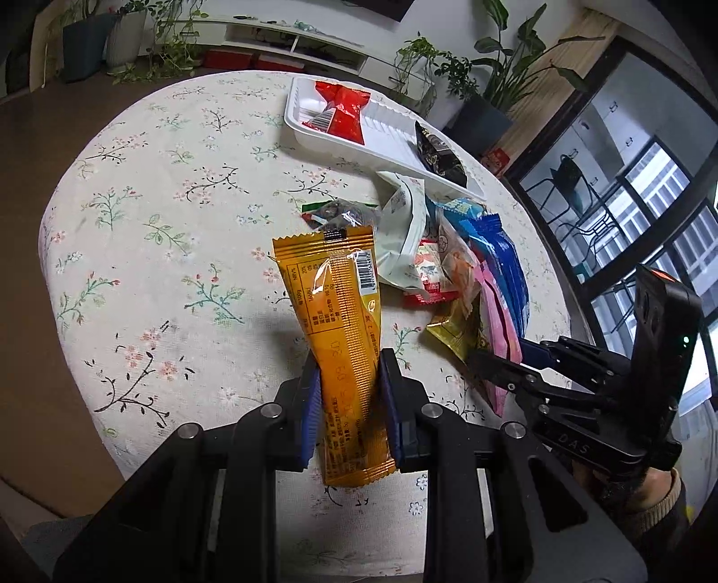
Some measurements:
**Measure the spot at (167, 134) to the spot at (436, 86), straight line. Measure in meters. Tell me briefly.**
The real-world distance between the spot at (167, 134) and the spot at (436, 86) is approximately 2.129 metres.

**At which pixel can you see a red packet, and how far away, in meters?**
(341, 108), 0.263 metres

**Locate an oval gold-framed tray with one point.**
I can't spot any oval gold-framed tray.

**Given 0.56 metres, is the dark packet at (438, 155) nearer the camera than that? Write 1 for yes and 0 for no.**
1

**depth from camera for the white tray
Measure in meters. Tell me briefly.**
Measured from the camera, the white tray is 0.379 metres away.

